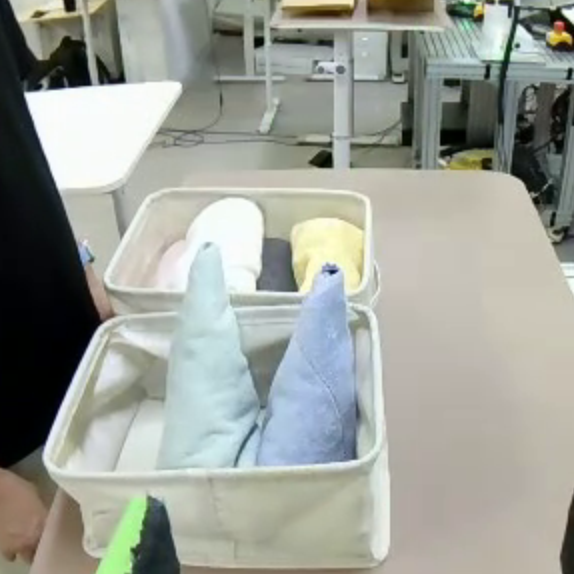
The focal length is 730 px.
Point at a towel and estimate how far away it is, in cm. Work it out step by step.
Position in the image: (321, 241)
Opposite edges: (293, 256), (363, 256)
Size in pixels = 363 - 293 = 70 px
Physical size: about 8.3 cm
Distance from the camera = focal length * physical size / size in pixels = 730 * 8.3 / 70 = 86.6 cm
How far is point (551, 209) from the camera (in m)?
2.852
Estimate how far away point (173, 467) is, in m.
0.613
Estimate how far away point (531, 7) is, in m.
2.650
